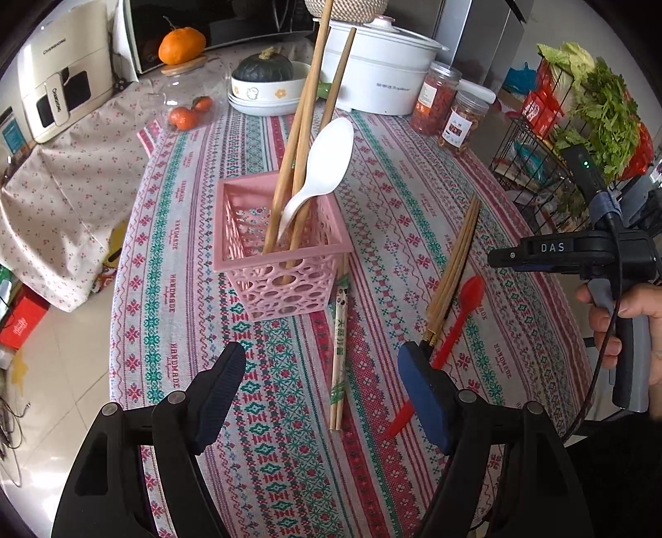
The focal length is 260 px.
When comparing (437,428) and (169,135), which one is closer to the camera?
(437,428)

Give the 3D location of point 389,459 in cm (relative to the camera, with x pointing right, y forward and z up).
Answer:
(5.5, 16.9, -15.1)

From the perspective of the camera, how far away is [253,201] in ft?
0.597

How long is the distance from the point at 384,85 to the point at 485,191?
0.825 feet

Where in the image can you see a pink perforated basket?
(281, 248)

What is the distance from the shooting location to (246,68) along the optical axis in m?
0.301

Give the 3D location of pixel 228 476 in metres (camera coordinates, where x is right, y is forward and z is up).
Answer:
(-0.079, 0.151, -0.162)

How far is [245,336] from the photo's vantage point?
0.211 meters

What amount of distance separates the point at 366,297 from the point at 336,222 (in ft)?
0.356

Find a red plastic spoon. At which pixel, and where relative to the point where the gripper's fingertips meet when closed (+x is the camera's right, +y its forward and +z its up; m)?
(471, 295), offset (0.160, 0.111, 0.017)

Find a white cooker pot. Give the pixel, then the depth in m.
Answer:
[384,70], 0.311 m

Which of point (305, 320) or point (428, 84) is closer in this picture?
point (305, 320)

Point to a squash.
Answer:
(263, 68)

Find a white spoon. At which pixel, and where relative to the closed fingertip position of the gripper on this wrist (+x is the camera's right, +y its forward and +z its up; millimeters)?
(322, 166), offset (0, 17, 105)

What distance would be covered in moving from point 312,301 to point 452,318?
146 mm

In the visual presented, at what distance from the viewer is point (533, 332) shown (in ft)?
0.742

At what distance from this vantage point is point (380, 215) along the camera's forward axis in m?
0.290

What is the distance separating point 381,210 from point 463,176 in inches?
7.76

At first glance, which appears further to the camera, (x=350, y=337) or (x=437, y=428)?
(x=350, y=337)

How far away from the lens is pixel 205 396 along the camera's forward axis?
0.234 ft

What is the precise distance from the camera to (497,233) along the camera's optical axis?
0.992 feet

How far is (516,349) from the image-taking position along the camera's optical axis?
21.7 centimetres
